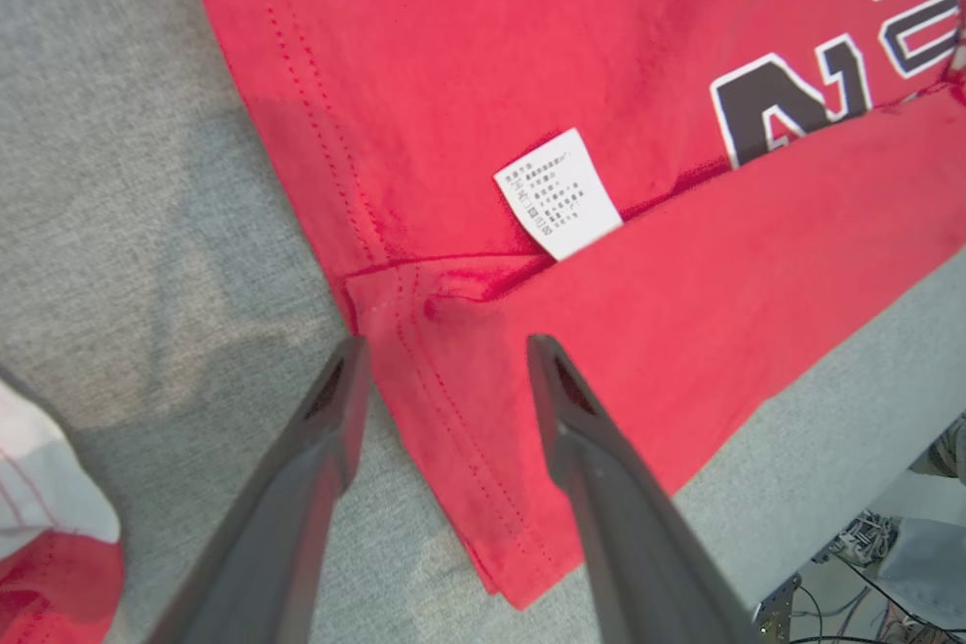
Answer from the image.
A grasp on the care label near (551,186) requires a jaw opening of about 2.6 centimetres.
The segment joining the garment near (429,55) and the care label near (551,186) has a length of 4.6 centimetres.
